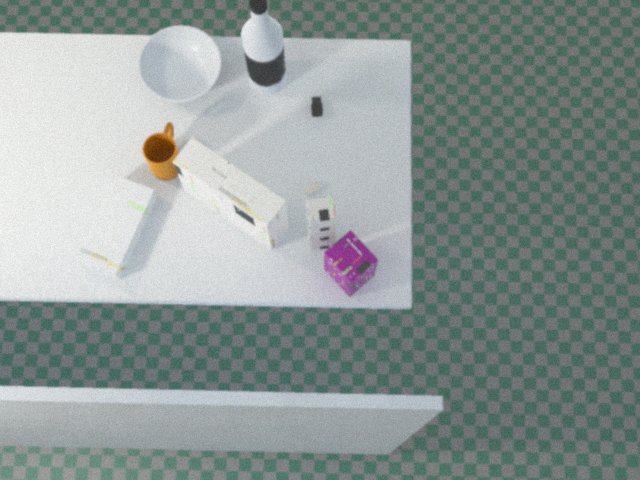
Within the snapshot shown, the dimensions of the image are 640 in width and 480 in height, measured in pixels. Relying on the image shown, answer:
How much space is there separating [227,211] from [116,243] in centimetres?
22.0

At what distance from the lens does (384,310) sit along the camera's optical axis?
8.643 feet

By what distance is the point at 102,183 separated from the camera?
1.89 meters

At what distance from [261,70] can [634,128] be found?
1.40 meters

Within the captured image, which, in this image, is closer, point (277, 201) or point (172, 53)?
point (277, 201)

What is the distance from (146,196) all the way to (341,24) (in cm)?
123.8

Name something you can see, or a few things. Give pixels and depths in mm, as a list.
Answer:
- box [232, 193]: 1705 mm
- bowl [179, 63]: 1950 mm

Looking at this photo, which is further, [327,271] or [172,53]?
[172,53]

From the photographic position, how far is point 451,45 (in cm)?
285.0

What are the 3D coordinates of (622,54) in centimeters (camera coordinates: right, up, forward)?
(89.4, 54.8, 284.1)

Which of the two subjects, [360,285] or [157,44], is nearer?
[360,285]

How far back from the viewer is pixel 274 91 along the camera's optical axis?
1925 mm

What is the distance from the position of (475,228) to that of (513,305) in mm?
240

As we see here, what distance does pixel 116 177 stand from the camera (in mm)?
1848

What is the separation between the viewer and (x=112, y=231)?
5.969 feet

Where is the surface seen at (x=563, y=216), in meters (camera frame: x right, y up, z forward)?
(0.686, 0.066, 2.706)

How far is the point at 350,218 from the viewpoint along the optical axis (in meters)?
1.86

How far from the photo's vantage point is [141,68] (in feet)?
6.24
